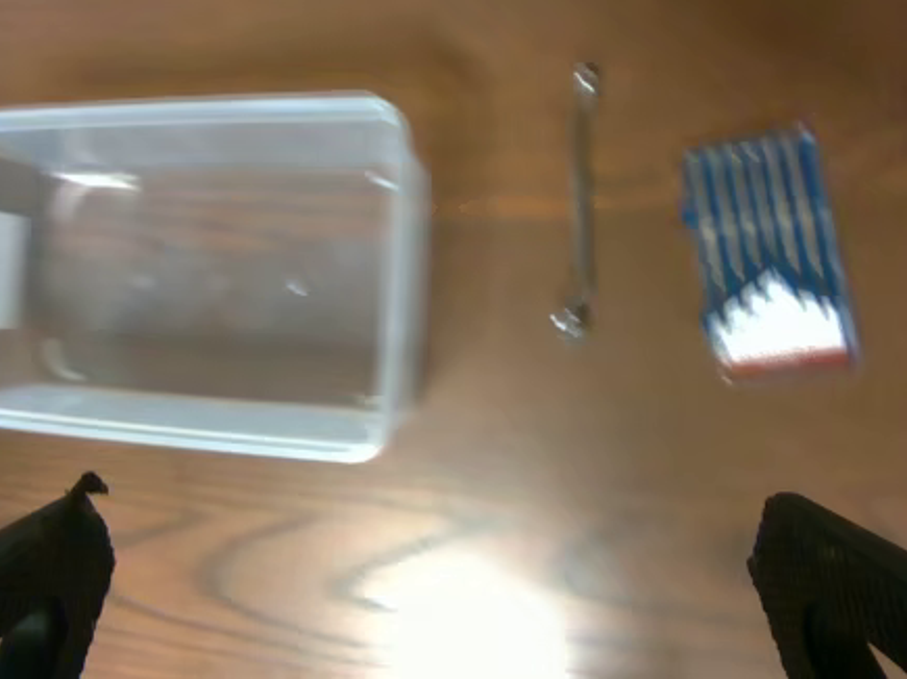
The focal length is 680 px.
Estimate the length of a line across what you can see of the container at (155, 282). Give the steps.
Real span ~ 18.8 cm
Edges: (148, 442), (162, 101)
Apparent span = sqrt((162 - 148)**2 + (442 - 101)**2) = 341 px
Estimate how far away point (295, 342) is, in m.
0.450
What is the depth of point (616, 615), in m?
0.389
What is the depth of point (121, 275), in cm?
48.7
